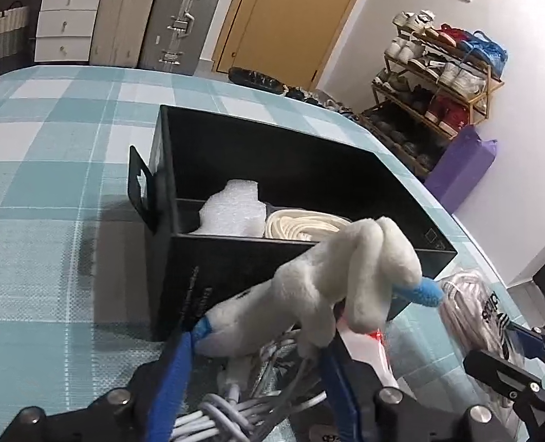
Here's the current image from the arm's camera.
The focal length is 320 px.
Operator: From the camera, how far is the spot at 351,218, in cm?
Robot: 26.7 centimeters
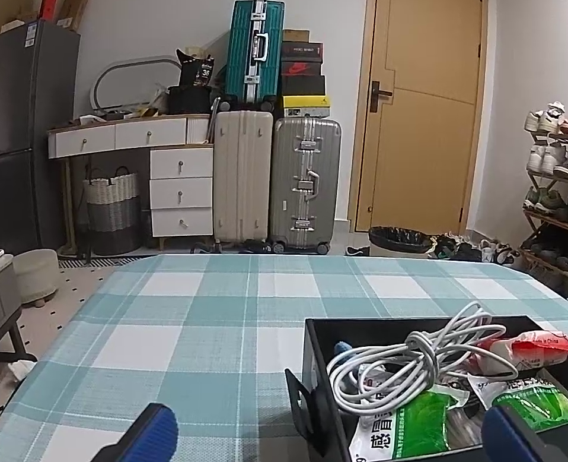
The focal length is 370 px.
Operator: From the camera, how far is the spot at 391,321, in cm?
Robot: 22.4 centimeters
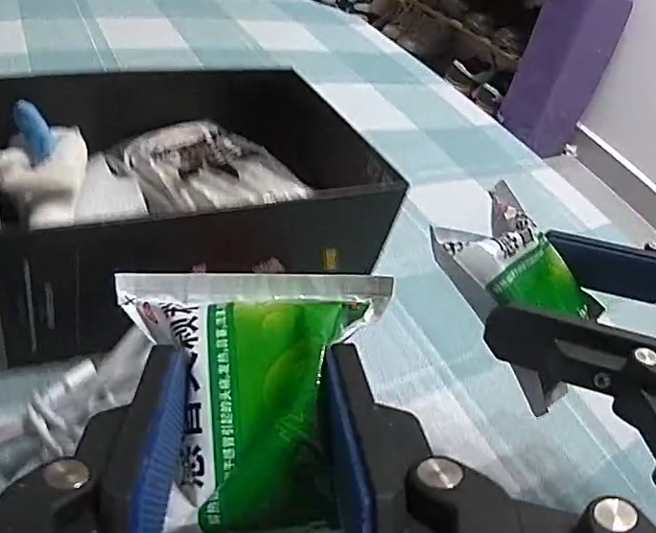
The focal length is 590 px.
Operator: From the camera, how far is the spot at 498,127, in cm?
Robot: 53.9 centimeters
